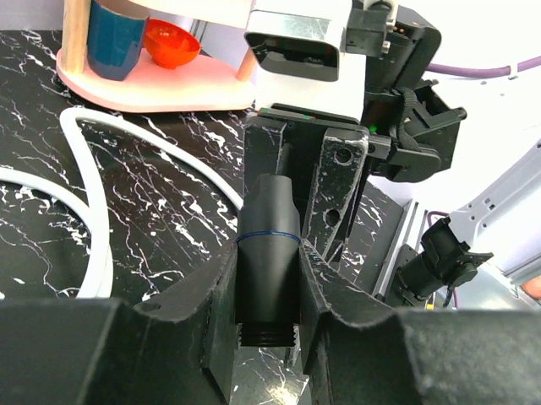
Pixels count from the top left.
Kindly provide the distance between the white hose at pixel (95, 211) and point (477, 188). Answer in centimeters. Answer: 78.1 cm
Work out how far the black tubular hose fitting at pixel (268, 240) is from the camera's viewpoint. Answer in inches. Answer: 4.7 in
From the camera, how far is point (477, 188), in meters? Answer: 0.750 m
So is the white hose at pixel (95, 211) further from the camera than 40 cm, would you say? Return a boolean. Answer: false
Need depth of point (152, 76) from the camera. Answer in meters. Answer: 0.599 m
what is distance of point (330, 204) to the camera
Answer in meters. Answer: 0.171 m
